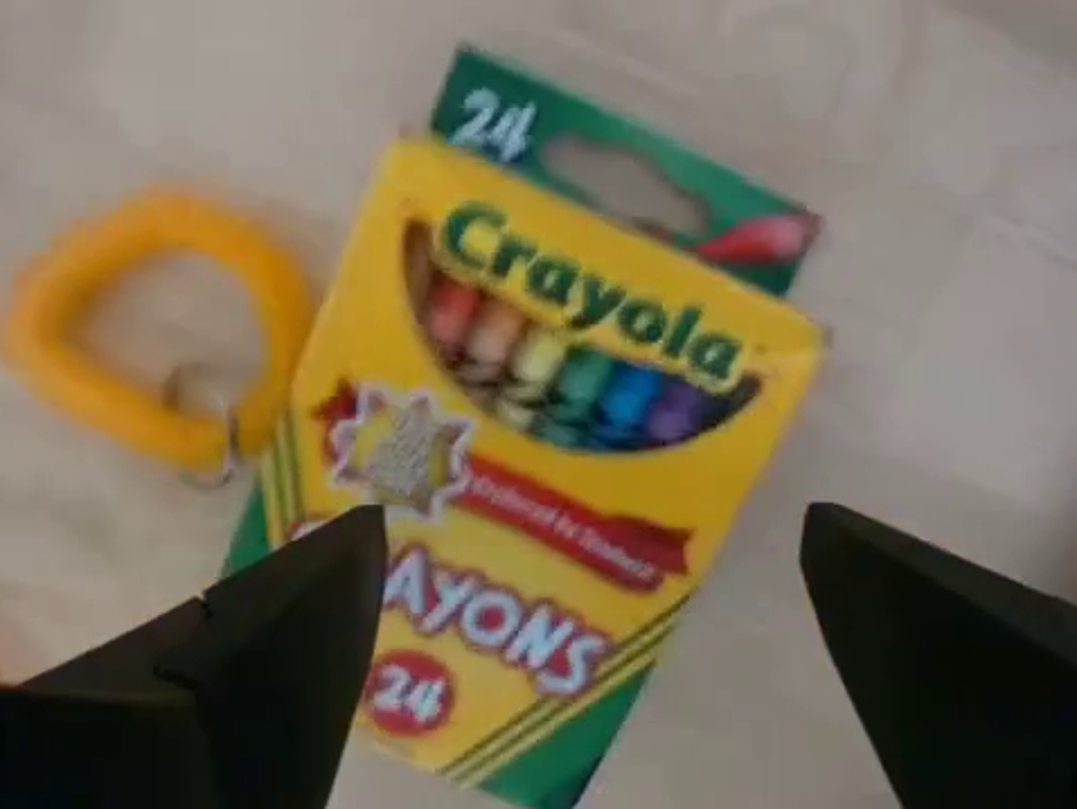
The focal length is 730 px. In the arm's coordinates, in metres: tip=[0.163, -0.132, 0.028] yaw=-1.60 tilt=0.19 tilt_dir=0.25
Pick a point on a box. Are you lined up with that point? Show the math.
Box: pixel (553, 429)
Spot straight below the gripper: (588, 506)
Error right in the image ≈ -0.006 m
Error up in the image ≈ 0.013 m
Image right, in the arm's axes = (cos(yaw), sin(yaw)) = (cos(-1.60), sin(-1.60)) = (-0.029, -1.000)
Image up, in the arm's axes = (-sin(yaw), cos(yaw)) = (1.000, -0.029)
Move = error right × image right + error up × image up = -0.006 × (-0.029, -1.000) + 0.013 × (1.000, -0.029) = (0.013, 0.006) m
New position = tip + move = (0.163, -0.132) + (0.013, 0.006) = (0.176, -0.126) m
Length of the move = √(0.013² + 0.006²) = 0.014 m
Lined up (within 0.02 m)? 0.014 < 0.02, so yes
